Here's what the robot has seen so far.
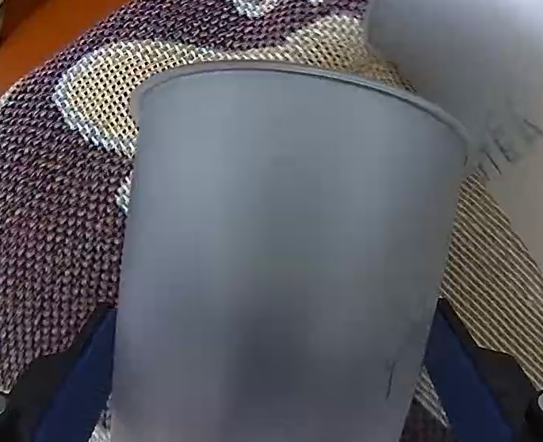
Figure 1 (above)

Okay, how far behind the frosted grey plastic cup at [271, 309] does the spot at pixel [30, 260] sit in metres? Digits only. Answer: 0.058
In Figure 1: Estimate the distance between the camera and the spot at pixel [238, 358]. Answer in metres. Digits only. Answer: 0.085
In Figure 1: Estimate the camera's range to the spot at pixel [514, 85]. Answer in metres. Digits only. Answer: 0.104
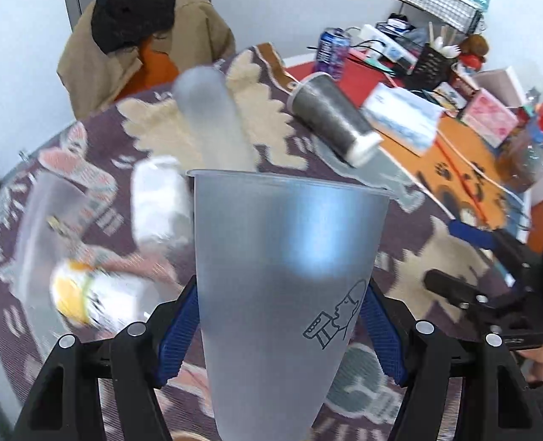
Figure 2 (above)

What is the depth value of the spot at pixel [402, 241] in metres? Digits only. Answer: 0.321
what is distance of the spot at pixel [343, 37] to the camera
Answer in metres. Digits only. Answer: 0.391
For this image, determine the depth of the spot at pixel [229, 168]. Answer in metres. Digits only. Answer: 0.288
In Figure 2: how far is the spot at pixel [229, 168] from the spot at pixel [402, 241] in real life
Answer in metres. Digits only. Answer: 0.244
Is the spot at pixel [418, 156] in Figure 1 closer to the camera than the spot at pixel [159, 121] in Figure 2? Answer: Yes
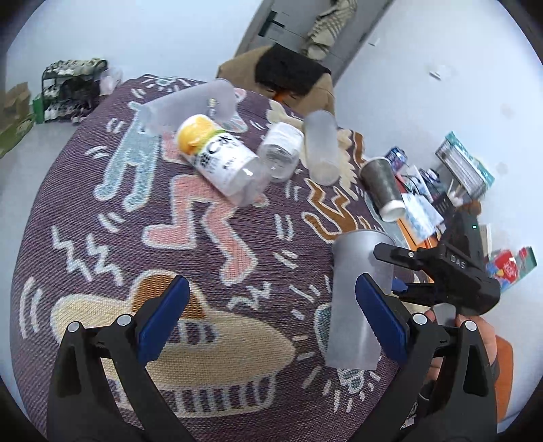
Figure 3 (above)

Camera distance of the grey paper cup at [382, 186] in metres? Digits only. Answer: 0.412
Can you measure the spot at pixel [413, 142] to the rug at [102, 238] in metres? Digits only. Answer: 1.312
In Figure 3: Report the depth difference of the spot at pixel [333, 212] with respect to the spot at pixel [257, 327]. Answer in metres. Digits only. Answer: 0.169
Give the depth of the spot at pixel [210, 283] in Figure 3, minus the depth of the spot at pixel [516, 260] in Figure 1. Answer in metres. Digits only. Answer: 0.047
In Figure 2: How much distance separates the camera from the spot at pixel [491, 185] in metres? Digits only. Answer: 0.417
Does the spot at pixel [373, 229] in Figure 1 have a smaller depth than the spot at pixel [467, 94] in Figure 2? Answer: Yes
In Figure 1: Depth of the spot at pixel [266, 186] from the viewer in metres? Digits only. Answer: 0.085
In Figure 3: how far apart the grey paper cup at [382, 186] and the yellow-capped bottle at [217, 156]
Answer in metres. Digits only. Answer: 0.359
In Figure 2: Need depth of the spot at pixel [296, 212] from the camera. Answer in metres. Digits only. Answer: 0.082
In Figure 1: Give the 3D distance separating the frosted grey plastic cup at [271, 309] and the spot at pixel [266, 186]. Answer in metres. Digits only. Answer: 0.021
